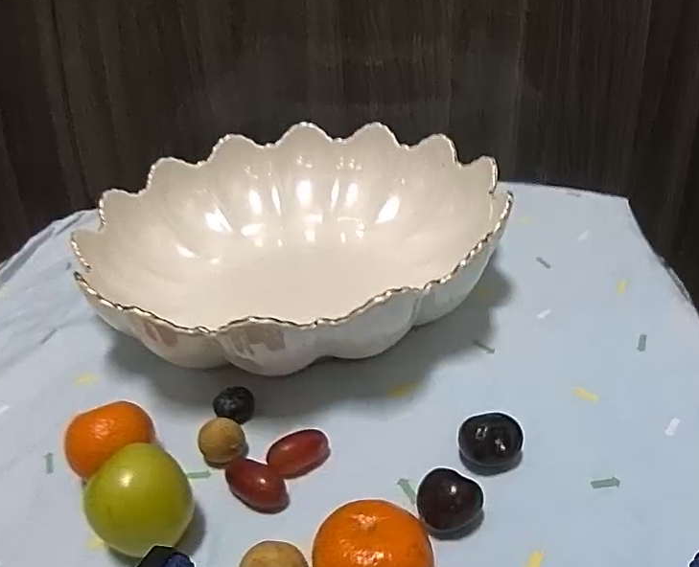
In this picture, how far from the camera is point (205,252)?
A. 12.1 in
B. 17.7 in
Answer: B
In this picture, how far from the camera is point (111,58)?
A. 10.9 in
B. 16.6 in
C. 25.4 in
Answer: C
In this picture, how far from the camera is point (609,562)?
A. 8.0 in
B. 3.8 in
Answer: A
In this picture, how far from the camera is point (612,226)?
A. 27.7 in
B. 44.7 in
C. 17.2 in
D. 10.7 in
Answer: C
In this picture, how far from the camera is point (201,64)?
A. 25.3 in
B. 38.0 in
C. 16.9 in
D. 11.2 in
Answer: A
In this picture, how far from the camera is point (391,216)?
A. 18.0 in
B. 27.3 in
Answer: A
